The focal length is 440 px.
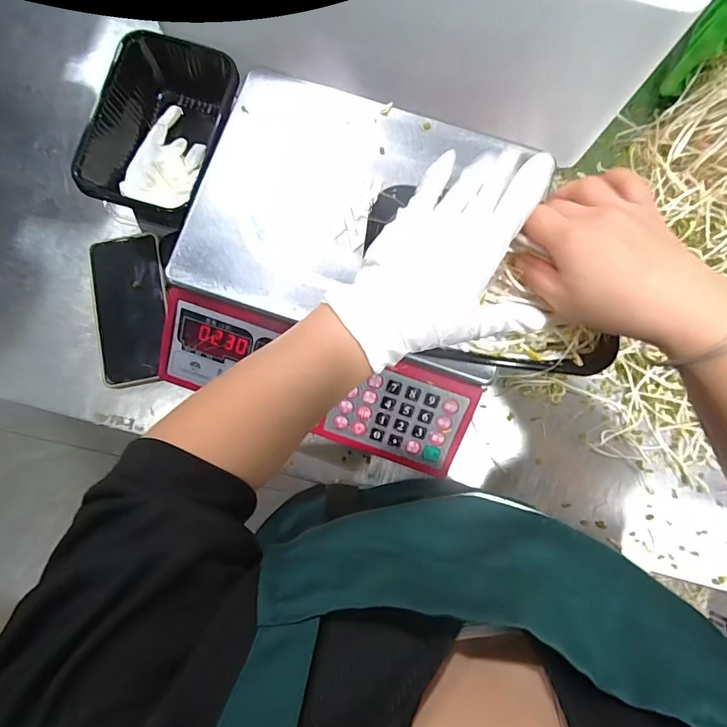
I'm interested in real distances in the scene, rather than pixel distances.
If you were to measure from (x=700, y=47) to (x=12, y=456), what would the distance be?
161.9 centimetres

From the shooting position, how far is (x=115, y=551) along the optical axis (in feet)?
0.701

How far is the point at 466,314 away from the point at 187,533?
199 mm

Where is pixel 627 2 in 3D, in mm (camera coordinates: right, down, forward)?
(194, -265, 324)

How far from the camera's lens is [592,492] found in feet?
1.485

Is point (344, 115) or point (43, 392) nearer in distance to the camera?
point (344, 115)

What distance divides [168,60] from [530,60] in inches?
14.25

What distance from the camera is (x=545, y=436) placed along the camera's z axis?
0.463 metres

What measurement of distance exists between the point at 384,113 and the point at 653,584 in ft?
1.336

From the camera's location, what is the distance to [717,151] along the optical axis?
0.478 m

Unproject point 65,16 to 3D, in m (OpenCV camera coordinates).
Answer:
(-0.357, -0.415, 0.520)

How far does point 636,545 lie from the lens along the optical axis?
1.458ft

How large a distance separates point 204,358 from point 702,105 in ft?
1.940

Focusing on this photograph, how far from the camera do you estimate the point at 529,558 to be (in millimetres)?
226

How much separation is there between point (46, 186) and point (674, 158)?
70.8 cm

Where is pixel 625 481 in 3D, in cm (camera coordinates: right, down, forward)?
(27.2, 12.2, 45.6)

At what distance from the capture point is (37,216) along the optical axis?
0.480m

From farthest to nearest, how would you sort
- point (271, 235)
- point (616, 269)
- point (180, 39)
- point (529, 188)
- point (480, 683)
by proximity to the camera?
point (180, 39) > point (271, 235) > point (529, 188) > point (616, 269) > point (480, 683)

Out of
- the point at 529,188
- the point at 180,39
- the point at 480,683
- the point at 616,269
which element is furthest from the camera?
the point at 180,39

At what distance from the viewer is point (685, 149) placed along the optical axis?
49.3 cm

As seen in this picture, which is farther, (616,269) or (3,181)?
(3,181)

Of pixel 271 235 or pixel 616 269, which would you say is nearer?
pixel 616 269

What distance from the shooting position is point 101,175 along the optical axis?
445 mm
